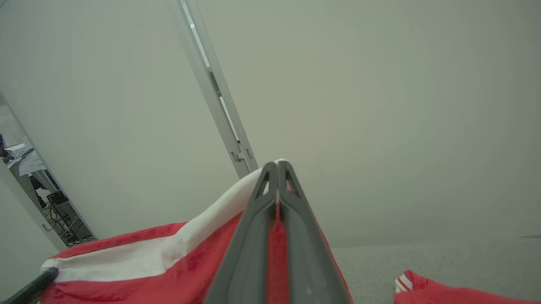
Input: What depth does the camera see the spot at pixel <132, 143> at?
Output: ~77.8cm
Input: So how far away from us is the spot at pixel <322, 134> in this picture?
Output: ~57.0cm
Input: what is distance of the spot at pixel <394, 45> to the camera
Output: ~45.0cm
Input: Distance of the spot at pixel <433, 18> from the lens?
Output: ~41.4cm
